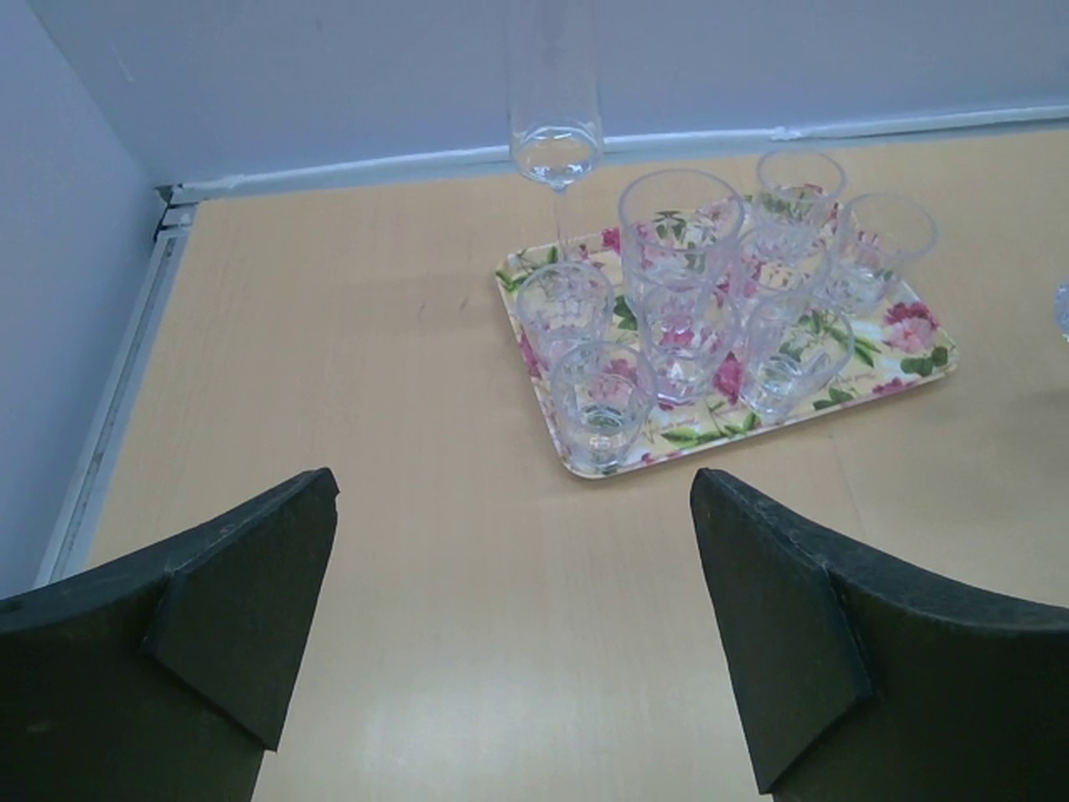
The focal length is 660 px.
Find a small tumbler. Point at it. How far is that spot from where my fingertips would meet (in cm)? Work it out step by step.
Where the fingertips would meet: pixel (513, 481), depth ≈ 14.9 cm
Small tumbler: pixel (603, 388), depth ≈ 47.0 cm
Ahead = object depth - fingertip depth = 47.0 - 14.9 = 32.1 cm
Right of the fingertips ≈ 5.2 cm
Down from the fingertips ≈ -3.2 cm
Straight-line distance = sqrt(ahead^2 + right^2 + down^2) = sqrt(32.1^2 + 5.2^2 + (-3.2)^2) = 32.7 cm
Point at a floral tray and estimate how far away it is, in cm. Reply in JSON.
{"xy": [904, 351], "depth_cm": 47.5}
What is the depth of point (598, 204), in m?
0.580
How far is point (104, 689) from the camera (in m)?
0.071
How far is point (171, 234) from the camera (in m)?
0.616
